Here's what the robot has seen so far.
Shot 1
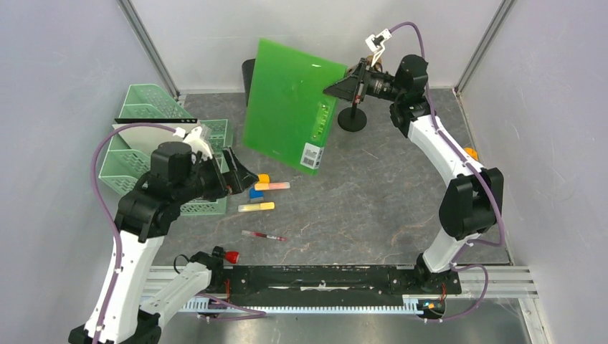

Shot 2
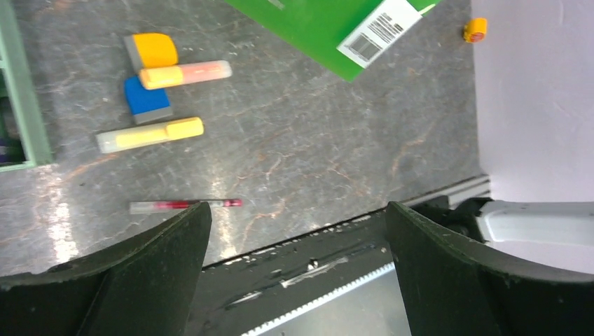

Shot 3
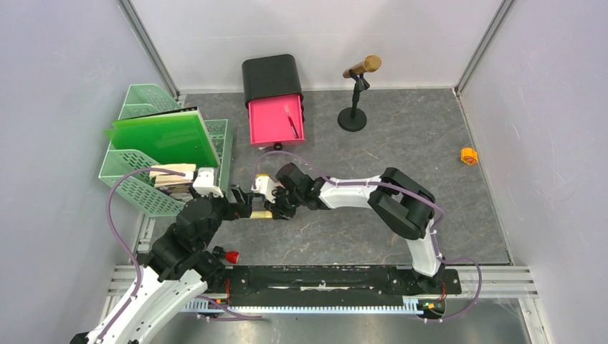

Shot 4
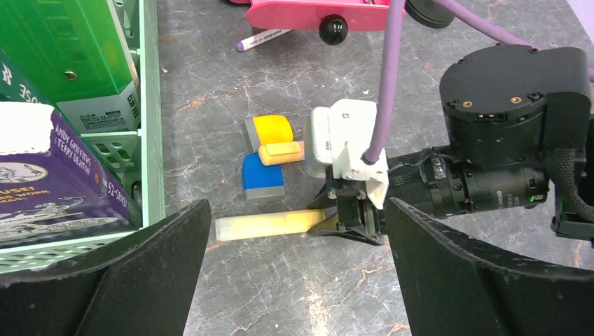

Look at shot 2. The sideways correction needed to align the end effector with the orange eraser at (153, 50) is 16.9 cm to the left.
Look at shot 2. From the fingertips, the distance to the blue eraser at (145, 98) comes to 28.6 cm.
